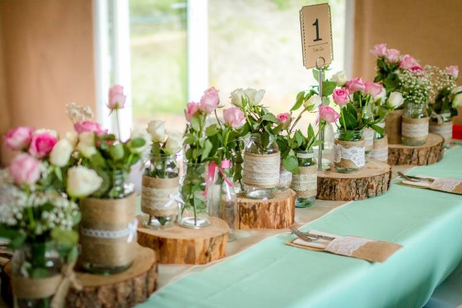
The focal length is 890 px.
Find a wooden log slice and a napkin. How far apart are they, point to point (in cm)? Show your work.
Wooden log slice: pixel (186, 243), depth ≈ 168.1 cm
Napkin: pixel (350, 246), depth ≈ 179.1 cm
Offset in the image plane ≈ 32.3 cm
Depth offset = 179.1 − 168.1 = 11.0 cm
Straight-line distance = √(offset in the image plane² + depth offset²) = √(32.3² + 11.0²) = 34.1 cm
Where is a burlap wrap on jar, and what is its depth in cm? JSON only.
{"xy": [108, 231], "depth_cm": 152.6}
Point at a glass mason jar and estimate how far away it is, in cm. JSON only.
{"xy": [160, 190], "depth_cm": 169.4}
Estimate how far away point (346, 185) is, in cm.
217.7
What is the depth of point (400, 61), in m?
2.650
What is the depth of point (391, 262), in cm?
177.1
